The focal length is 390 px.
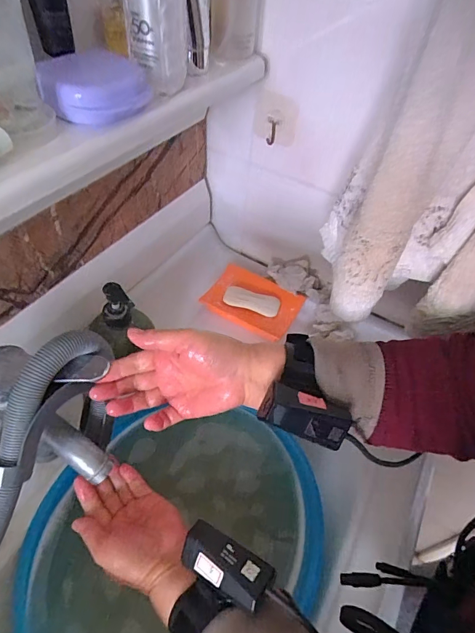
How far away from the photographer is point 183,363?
349 mm

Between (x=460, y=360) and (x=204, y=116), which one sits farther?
(x=204, y=116)

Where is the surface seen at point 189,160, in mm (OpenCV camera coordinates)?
(-67, -217, 546)

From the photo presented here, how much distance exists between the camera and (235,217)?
62.6cm

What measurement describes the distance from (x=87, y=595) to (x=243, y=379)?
269 mm

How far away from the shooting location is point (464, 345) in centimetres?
31.8

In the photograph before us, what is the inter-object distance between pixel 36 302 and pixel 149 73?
25.4 centimetres

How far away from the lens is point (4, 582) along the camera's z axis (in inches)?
14.78

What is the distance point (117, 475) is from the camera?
1.321ft

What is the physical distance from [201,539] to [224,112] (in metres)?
0.479

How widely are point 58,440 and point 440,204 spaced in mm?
422

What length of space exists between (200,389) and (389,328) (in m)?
0.375

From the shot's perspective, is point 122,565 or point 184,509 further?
point 184,509

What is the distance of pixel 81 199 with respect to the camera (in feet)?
1.381

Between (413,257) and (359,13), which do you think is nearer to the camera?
(413,257)

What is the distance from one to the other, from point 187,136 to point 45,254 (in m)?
0.257

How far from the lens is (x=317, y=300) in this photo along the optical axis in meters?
0.593

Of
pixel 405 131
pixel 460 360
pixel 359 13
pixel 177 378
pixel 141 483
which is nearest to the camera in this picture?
pixel 405 131

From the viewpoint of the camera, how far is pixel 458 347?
31.8 cm

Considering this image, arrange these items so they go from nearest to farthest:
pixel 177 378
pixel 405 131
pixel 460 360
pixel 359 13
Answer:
pixel 405 131, pixel 460 360, pixel 177 378, pixel 359 13

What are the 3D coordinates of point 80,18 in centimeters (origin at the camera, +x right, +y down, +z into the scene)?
(-15.9, -30.2, 40.3)

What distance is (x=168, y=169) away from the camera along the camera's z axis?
0.520 m

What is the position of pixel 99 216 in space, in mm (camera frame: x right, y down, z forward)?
(-158, -115, 453)
